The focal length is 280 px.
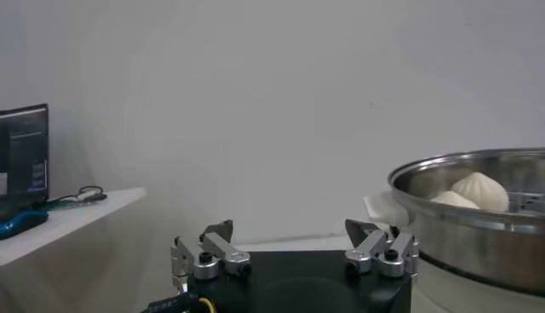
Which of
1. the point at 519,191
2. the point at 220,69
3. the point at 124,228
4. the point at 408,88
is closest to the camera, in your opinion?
the point at 519,191

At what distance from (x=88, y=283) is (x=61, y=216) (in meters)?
0.49

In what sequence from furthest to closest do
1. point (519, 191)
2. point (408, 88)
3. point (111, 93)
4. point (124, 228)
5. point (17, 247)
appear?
point (124, 228)
point (111, 93)
point (408, 88)
point (519, 191)
point (17, 247)

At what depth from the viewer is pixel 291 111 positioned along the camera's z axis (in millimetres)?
704

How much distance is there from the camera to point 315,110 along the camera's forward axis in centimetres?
69.4

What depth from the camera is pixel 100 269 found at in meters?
0.86

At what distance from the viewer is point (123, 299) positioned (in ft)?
2.86

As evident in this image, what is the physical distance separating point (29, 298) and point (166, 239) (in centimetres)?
55.7

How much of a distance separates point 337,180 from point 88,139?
71.2 cm

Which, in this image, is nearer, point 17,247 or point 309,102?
point 17,247

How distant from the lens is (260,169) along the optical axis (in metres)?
0.74

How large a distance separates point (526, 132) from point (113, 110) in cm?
103.4

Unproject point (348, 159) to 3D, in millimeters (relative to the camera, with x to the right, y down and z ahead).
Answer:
(184, 1, 702)

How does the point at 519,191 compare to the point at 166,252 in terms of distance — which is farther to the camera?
the point at 166,252

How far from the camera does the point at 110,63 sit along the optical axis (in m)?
0.76

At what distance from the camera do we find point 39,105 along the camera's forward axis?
0.73m

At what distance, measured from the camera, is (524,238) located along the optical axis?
231 millimetres

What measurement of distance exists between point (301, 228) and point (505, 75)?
1.942 ft

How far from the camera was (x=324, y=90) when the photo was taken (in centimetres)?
68.2

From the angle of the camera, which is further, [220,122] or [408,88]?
[220,122]

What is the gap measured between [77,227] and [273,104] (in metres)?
0.48

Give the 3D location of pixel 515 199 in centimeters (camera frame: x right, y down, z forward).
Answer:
(37.5, 6.3, 43.1)

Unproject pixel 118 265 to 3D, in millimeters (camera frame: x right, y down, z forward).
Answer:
(-482, 328, 854)
